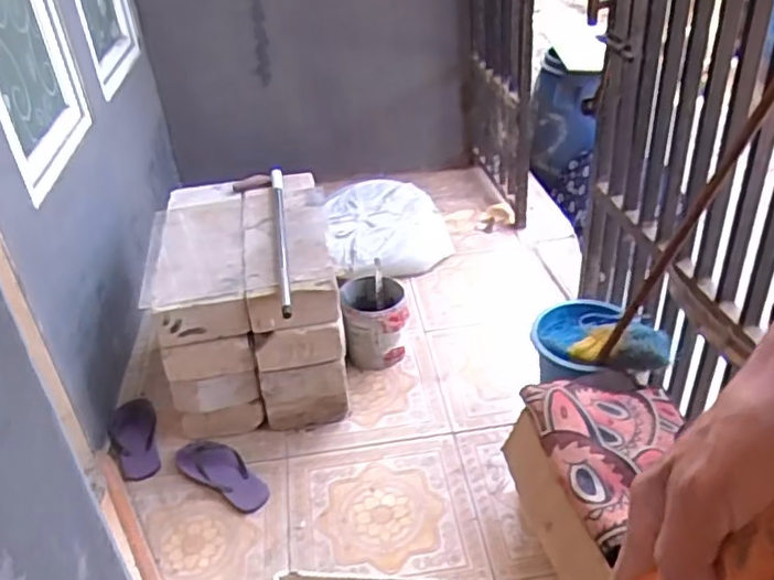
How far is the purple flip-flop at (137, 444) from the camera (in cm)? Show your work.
Endpoints: (130, 400), (137, 481)
Real size ≈ 19.8 cm
Size in pixels = √((137 − 130)² + (481 − 400)²) = 81 px
Focal length ≈ 700 px
Distance from the camera = focal length × real size / size in pixels = 700 × 19.8 / 81 = 171.1 cm
